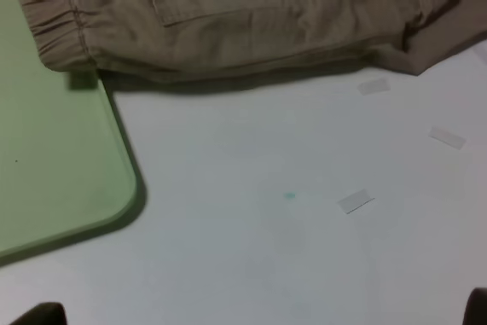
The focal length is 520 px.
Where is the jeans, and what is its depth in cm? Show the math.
Position in the image: (223, 34)
Edges: (35, 40), (479, 40)
Span in pixels = 479 − 35 = 444 px
Physical span ≈ 41.2 cm
Distance from the camera = focal length × physical span / span in pixels = 520 × 41.2 / 444 = 48.3 cm
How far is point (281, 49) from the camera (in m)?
0.46
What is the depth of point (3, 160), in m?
0.42
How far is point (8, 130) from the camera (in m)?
0.44
